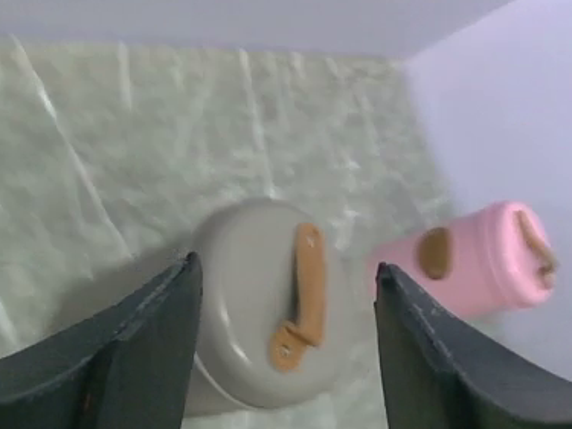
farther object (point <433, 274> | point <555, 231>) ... point <555, 231>
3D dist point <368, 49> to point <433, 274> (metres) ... 0.342
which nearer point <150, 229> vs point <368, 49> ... point <150, 229>
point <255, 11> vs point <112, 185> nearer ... point <112, 185>
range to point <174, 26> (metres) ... 0.510
